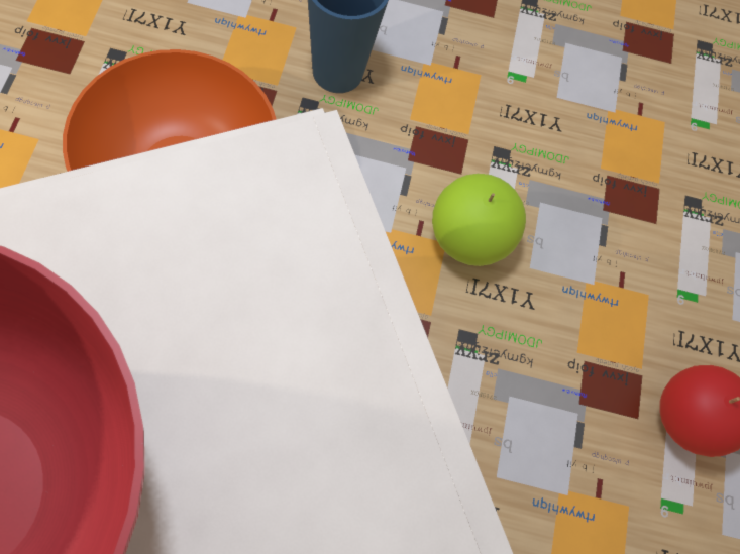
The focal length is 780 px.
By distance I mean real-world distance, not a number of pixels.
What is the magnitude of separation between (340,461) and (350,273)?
0.09 metres

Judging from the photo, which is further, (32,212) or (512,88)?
(512,88)

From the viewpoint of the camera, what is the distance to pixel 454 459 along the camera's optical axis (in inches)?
14.60

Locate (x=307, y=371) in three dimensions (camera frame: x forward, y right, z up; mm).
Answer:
(378, -30, -46)

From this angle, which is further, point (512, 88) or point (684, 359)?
point (512, 88)

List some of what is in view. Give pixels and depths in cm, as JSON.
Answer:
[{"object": "cup", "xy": [340, 33], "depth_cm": 60.7}]

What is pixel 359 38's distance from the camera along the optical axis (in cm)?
61.7

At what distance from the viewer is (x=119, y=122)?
25.15 inches

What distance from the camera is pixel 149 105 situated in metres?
0.65

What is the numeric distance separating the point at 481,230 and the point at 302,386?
0.26 meters

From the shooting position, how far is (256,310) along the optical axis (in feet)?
1.27

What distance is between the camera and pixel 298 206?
1.343 ft

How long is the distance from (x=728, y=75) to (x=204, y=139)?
1.830 ft

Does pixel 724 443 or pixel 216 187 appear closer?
pixel 216 187

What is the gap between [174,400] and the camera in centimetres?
36.6

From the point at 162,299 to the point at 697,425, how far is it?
0.40 m

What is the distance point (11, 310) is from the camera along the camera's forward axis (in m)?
0.34

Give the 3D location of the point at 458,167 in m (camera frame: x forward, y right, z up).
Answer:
(0.682, 0.077, 0.096)
